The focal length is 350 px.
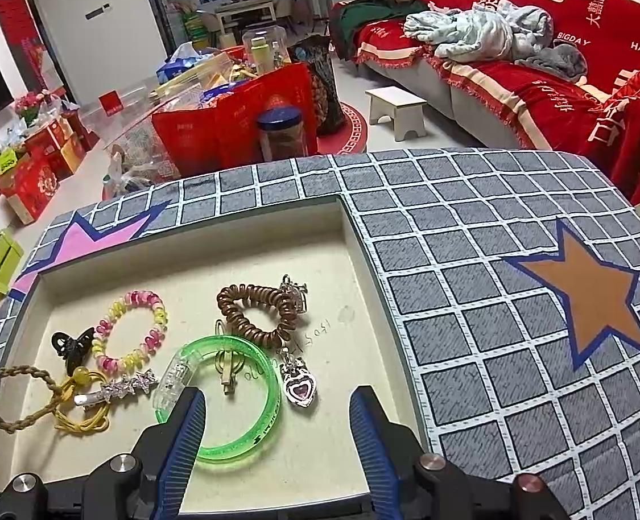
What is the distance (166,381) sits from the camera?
19.0 centimetres

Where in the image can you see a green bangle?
[223, 403]

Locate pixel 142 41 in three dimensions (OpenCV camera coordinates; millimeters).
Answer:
(-2098, -2900, 3415)

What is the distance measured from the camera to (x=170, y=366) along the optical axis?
196mm

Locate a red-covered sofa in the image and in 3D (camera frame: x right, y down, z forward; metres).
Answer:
(532,88), at (0.690, -0.568, 0.873)

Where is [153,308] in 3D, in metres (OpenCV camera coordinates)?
(-0.122, 0.034, 0.236)

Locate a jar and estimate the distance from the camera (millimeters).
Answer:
[283, 133], 644 millimeters

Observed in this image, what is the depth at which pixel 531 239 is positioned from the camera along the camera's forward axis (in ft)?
0.88

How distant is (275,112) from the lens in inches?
26.05

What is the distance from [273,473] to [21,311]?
10.07 inches

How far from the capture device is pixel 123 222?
35.1 centimetres

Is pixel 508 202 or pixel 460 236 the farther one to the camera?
pixel 508 202

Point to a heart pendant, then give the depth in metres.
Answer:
(300, 389), 0.185 metres

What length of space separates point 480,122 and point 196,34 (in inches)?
209.56

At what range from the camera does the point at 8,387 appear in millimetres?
179

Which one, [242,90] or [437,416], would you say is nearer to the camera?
[437,416]

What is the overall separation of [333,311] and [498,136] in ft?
3.79

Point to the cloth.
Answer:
(513,346)

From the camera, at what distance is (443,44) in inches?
46.46

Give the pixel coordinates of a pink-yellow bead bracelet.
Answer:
(132,332)

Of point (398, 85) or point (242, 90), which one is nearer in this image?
point (242, 90)

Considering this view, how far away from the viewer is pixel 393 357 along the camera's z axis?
17.9 centimetres

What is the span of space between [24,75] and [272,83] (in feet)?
10.28
